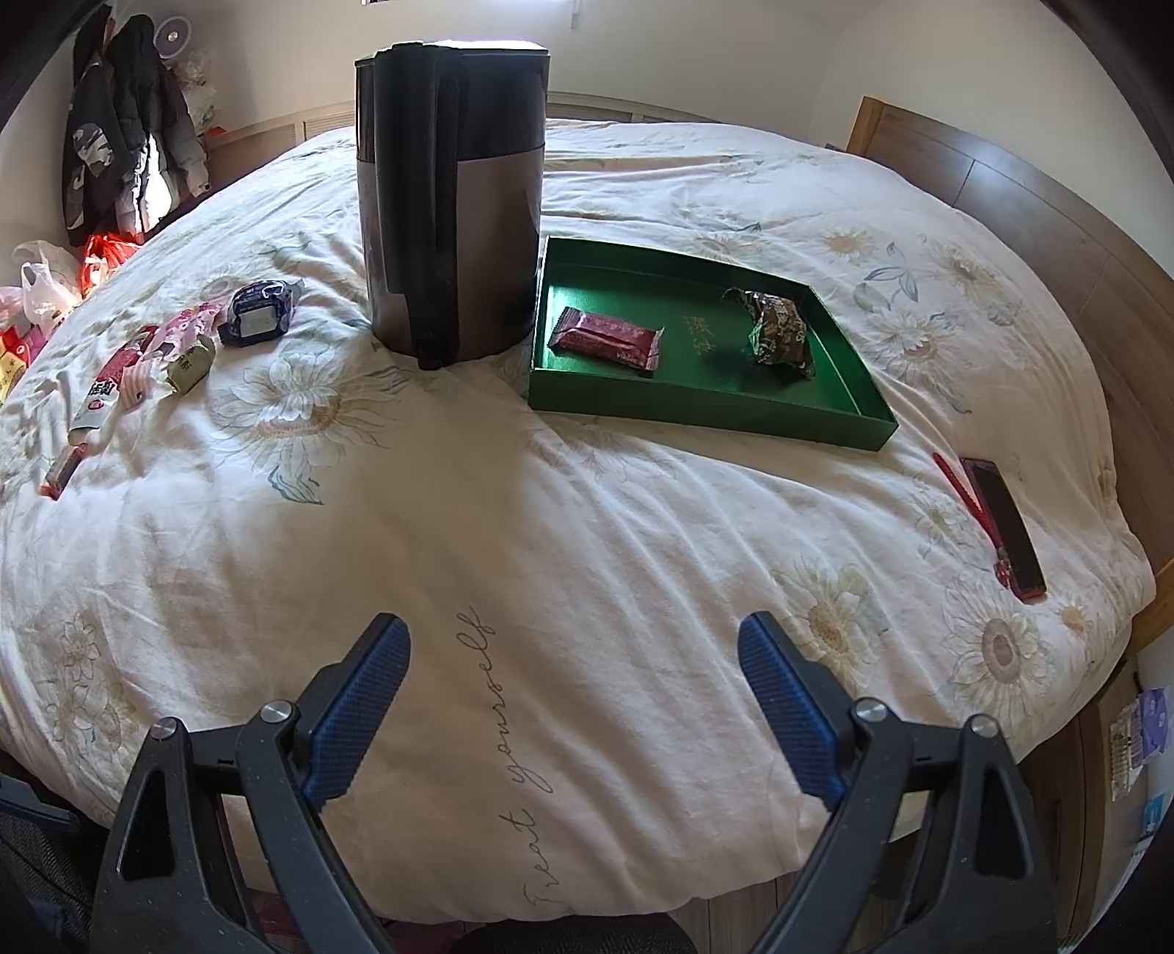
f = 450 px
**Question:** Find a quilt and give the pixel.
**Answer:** column 514, row 514

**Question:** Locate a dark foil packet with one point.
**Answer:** column 780, row 331

